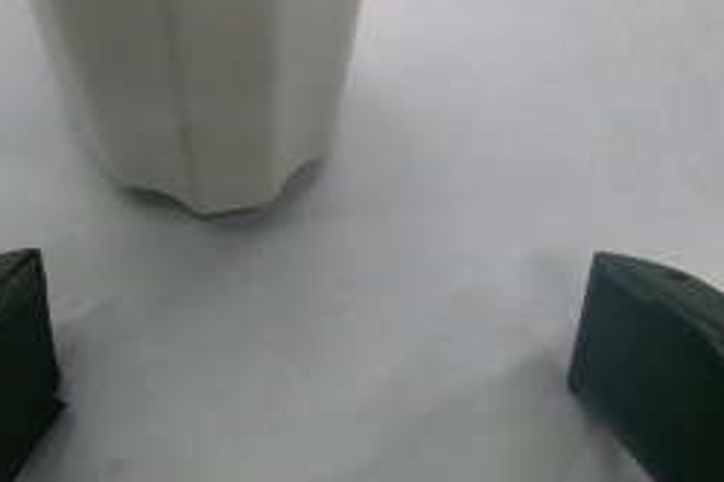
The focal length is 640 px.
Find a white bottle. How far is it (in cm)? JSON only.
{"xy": [199, 33], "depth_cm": 7.7}
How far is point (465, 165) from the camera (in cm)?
12.1
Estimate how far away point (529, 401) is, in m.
0.10
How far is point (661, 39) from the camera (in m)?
0.14
